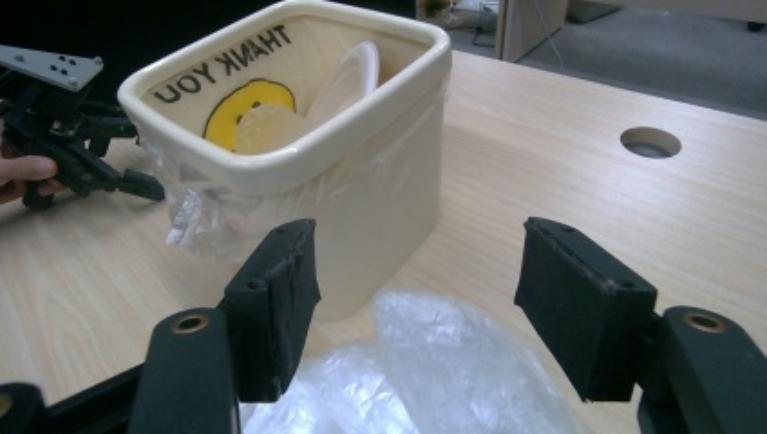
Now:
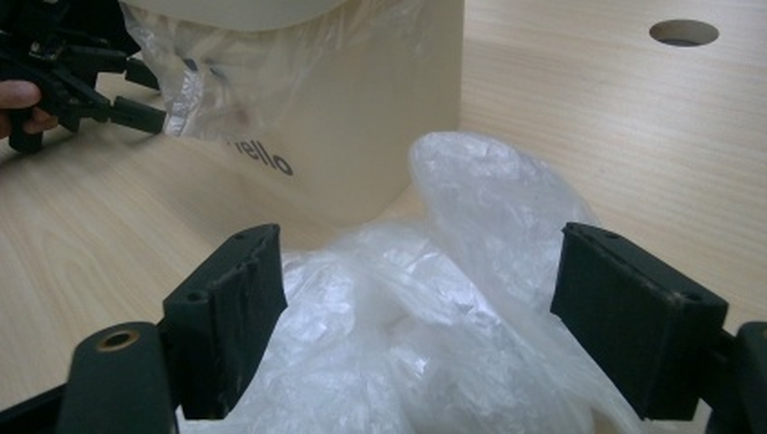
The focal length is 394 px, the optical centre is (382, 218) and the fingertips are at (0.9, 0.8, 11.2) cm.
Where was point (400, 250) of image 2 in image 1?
[360, 385]
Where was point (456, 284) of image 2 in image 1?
[402, 429]
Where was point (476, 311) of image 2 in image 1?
out of view
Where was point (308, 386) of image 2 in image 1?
out of view
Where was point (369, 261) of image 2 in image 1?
[331, 399]
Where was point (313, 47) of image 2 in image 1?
[297, 203]
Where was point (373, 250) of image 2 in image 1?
[336, 387]
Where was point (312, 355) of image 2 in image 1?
out of view
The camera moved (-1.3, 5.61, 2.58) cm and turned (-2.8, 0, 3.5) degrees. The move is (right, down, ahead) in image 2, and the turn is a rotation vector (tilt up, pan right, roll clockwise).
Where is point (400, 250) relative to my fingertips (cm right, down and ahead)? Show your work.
Match in image 1: (360, 385)
Lens distortion: small
Corrected for the turn = (360, 385) rotated by (2.8, 0, -3.5) degrees = (370, 364)
Parallax in y = 364 − 250 = 114 px
Pixels from centre = 364 − 218 = 146 px
Depth = (focal length × move down − pixels from centre × move ahead) / parallax = (394 × 5.61 − 146 × 2.58) / 114 = (2210.34 − 376.68) / 114 = 1833.66 / 114 = 16.1 cm
Right of the camera = (x − centre x) × depth / focal length = (400 − 382) × 16.1 / 394 = 0.7 cm
Down from the camera = (y − centre y) × depth / focal length = (250 − 218) × 16.1 / 394 = 1.3 cm
Offset = (right, down, depth) − fingertips = (0.7, 1.3, 16.1) − (0.9, 0.8, 11.2) = (-0.2, 0.5, 4.9) cm
Would closing now pinch that exact spot? no
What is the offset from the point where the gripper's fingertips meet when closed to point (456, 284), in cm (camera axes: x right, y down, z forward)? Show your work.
Match in image 1: (402, 429)
Lens distortion: small
Corrected for the turn = (402, 429) rotated by (2.8, 0, -3.5) degrees = (413, 403)
Parallax in y = 403 − 284 = 119 px
Pixels from centre = 403 − 218 = 185 px
Depth = (focal length × move down − pixels from centre × move ahead) / parallax = (394 × 5.61 − 185 × 2.58) / 119 = (2210.34 − 477.3) / 119 = 1733.04 / 119 = 14.6 cm
Right of the camera = (x − centre x) × depth / focal length = (456 − 382) × 14.6 / 394 = 2.7 cm
Down from the camera = (y − centre y) × depth / focal length = (284 − 218) × 14.6 / 394 = 2.4 cm
Offset = (right, down, depth) − fingertips = (2.7, 2.4, 14.6) − (0.9, 0.8, 11.2) = (1.8, 1.6, 3.4) cm
Would closing now pinch that exact spot? no
